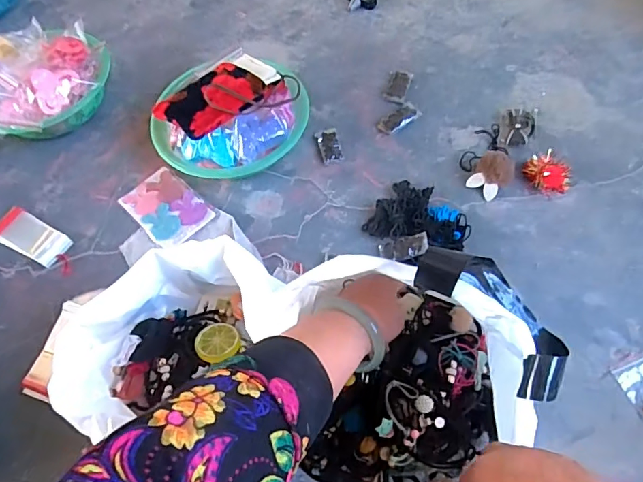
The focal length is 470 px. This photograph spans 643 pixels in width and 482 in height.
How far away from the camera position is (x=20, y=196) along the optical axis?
0.768m

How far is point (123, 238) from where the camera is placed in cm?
70.8

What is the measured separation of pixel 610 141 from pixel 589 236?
7.48 inches

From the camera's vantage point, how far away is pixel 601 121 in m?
0.766

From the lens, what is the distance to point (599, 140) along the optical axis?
2.455 ft

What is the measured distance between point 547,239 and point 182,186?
55.4 cm

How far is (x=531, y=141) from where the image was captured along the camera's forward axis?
2.425 ft

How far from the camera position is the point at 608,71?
0.815 meters

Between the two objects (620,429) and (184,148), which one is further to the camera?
(184,148)

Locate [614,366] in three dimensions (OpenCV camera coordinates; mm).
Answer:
(359, 154, 579)

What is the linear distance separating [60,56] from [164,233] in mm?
366

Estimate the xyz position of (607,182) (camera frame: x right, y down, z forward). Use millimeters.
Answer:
(430, -88, 707)

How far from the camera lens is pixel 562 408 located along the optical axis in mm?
553

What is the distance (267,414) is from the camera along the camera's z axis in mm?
290

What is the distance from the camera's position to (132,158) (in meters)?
0.785

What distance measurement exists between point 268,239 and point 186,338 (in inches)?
7.97

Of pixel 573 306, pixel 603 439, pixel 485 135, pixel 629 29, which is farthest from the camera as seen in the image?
pixel 629 29

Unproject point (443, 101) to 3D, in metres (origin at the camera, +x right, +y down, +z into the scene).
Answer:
(0.209, -0.240, 0.808)

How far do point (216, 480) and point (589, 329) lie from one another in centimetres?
53.5

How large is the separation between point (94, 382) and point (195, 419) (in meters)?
0.283

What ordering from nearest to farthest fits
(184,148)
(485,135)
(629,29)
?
(184,148)
(485,135)
(629,29)

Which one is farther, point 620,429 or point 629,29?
point 629,29
